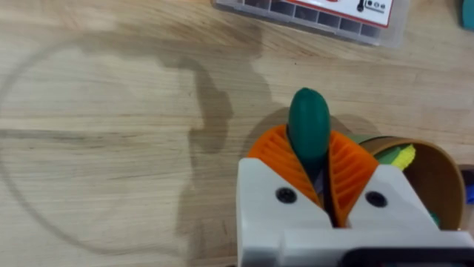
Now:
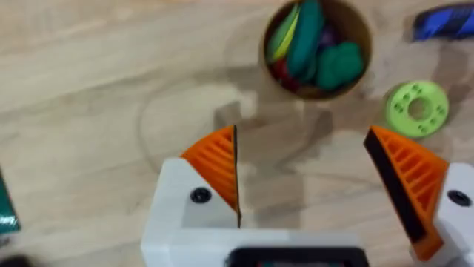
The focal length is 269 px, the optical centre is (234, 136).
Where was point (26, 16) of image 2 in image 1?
out of view
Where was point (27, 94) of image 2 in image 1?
out of view
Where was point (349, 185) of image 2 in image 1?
out of view
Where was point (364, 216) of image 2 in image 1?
out of view
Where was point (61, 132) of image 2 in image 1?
out of view
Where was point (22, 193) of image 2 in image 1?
out of view
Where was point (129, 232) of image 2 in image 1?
out of view
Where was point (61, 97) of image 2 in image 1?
out of view
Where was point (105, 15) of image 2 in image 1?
out of view
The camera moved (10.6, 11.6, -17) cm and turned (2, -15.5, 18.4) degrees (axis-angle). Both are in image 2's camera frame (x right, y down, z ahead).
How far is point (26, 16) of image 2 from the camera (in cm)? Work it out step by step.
Same point in image 1: out of view, so can't triangulate
Estimated depth ~ 40.4 cm
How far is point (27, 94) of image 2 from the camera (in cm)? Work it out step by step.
Same point in image 1: out of view, so can't triangulate
Estimated depth ~ 41.0 cm
